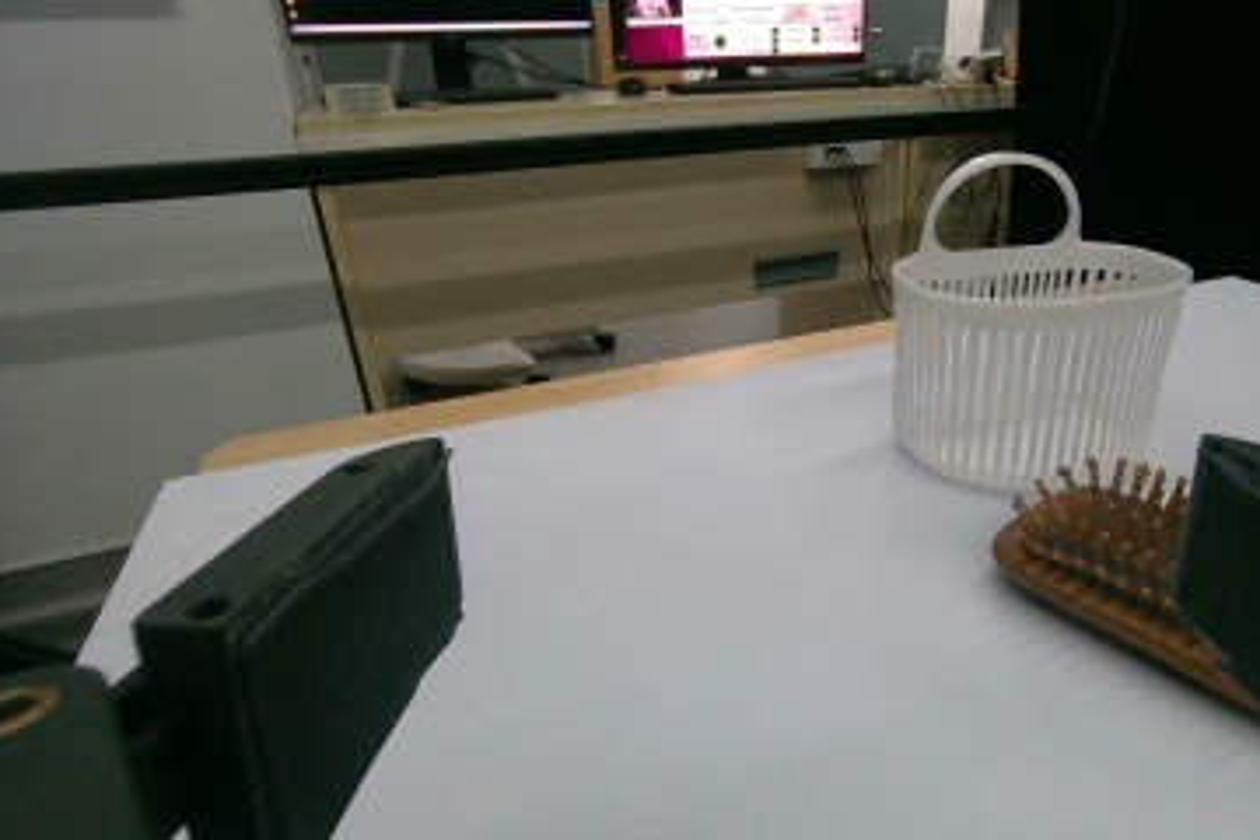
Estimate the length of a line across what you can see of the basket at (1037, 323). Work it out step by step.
Actual size ≈ 12.5 cm
Edge pixels: (895, 291), (1165, 364)
Size in the image = √((1165 − 895)² + (364 − 291)²) = 280 px
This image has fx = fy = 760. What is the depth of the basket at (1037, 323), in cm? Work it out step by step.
Distance = focal length × actual size / size in the image = 760 × 12.5 / 280 = 33.9 cm
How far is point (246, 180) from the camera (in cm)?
93.1
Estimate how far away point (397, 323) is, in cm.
139.2
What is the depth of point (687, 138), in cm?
114.6
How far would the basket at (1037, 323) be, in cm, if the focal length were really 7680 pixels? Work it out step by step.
Distance = focal length × actual size / size in the image = 7680 × 12.5 / 280 = 342.9 cm
